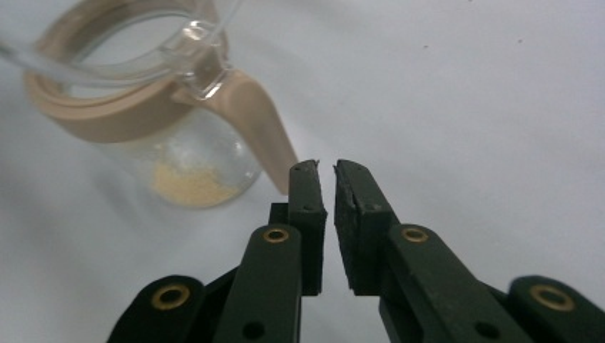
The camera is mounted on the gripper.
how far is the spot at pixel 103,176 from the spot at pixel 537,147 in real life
~26.0 centimetres
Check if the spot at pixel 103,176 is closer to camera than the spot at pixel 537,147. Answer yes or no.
no
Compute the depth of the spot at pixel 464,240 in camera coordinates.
~14.7 centimetres
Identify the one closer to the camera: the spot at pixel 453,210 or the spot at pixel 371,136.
the spot at pixel 453,210
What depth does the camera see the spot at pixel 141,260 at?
~17.3 centimetres
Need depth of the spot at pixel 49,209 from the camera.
~20.1 centimetres
